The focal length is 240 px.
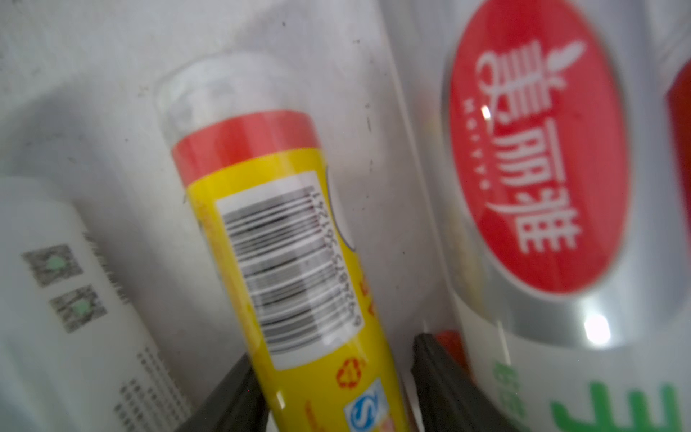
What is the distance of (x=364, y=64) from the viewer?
0.087m

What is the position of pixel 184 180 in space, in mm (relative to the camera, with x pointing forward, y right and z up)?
(63, -41, 8)

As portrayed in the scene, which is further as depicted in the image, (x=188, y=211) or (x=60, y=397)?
(x=188, y=211)

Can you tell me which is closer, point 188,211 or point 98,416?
point 98,416

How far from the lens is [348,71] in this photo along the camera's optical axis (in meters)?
0.087

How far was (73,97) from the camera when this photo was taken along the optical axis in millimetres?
88

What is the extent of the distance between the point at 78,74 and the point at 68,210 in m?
0.046

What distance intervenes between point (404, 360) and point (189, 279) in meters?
0.091

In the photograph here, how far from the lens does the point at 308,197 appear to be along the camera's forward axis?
0.063 meters

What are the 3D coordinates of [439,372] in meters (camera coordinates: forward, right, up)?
(0.070, 0.028, -0.043)

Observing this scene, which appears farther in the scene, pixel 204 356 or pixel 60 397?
pixel 204 356

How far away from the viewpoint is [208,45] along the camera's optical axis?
8.6 centimetres

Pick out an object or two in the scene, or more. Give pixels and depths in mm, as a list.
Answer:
- yellow roll (291, 243): 60 mm

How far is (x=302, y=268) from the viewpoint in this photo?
0.060 m

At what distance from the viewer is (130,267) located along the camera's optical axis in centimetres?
9.5

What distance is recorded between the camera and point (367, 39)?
86 millimetres

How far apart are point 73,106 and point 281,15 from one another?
0.083 metres

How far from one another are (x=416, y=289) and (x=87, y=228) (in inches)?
4.93
